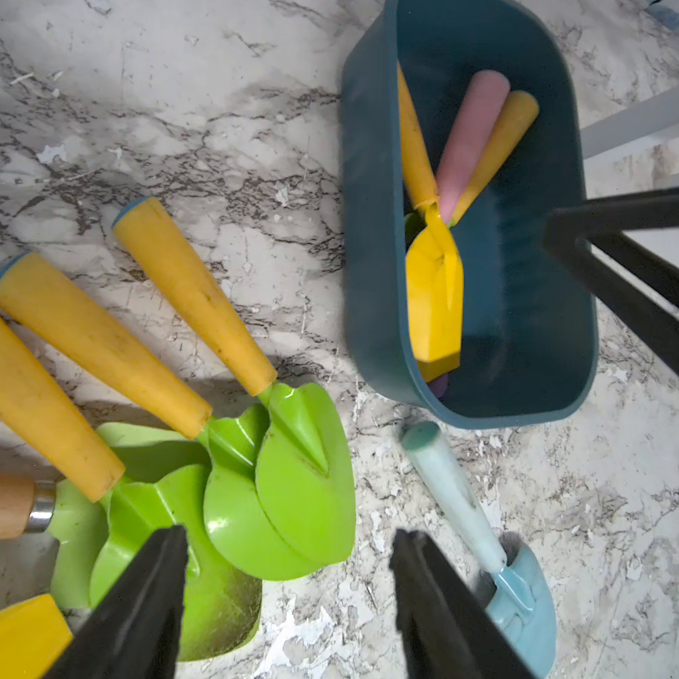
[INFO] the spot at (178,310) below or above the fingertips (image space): Above.
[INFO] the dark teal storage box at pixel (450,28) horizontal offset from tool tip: Right 10.8 cm.
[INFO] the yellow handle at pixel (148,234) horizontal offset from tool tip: Left 6.2 cm.
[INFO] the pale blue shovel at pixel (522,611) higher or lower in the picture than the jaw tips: Lower.
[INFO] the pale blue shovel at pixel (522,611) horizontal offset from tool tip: Right 15.7 cm.
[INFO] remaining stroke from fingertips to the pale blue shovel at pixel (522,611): 11.9 cm.
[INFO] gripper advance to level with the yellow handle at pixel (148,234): 13.2 cm.
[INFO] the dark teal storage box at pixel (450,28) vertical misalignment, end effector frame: Up 9.9 cm.
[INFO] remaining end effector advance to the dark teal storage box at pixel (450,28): 27.8 cm.
